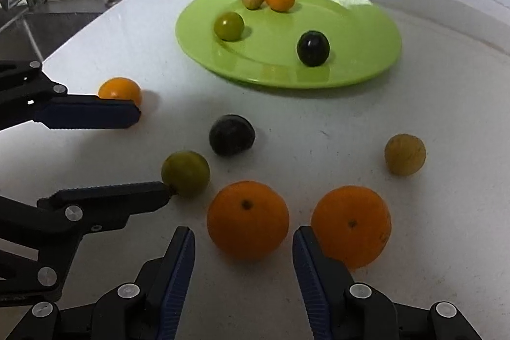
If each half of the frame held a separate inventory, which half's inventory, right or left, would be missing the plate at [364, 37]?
Left.
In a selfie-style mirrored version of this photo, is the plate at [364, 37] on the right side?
No.
